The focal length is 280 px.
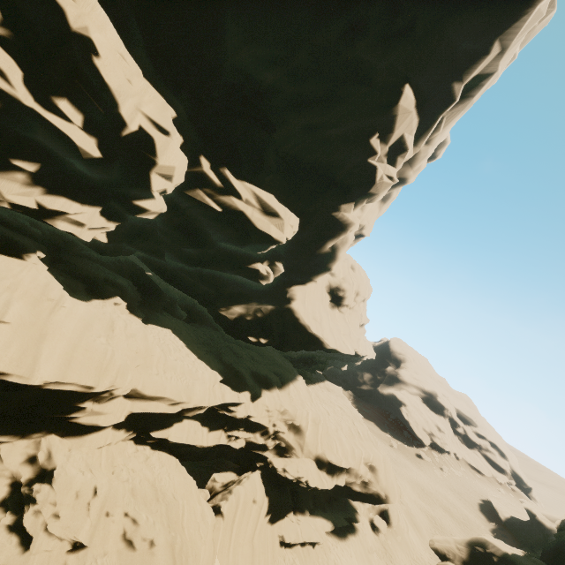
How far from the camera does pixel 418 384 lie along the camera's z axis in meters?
71.1

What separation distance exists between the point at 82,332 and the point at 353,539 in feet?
89.3

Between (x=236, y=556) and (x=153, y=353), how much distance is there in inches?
478

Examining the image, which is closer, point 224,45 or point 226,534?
point 224,45

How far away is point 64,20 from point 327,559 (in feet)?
100

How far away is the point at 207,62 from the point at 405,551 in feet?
139

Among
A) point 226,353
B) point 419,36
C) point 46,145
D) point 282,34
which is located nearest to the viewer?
point 46,145

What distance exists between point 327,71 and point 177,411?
19.0 metres

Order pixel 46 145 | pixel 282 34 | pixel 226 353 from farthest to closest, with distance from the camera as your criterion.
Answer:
pixel 226 353 > pixel 282 34 > pixel 46 145

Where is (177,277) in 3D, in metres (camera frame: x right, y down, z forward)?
(-8.55, -0.39, 22.91)

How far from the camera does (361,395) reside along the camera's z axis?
73.9m

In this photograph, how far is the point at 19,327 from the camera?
8.96m

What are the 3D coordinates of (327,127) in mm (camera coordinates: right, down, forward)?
(2668, -9272, 16906)

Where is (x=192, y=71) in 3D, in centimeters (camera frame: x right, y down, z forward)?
(-449, -1048, 1401)

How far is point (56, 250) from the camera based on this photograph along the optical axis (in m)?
14.6

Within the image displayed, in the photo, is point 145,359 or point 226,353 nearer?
point 145,359

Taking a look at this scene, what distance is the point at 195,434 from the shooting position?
625 inches

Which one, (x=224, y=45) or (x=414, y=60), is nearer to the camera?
(x=224, y=45)

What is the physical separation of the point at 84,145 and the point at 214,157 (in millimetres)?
6757

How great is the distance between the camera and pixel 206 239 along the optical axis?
1725 cm

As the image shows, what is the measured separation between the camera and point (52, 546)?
27.7 ft

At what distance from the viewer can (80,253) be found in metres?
17.3

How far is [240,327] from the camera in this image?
20.7 metres
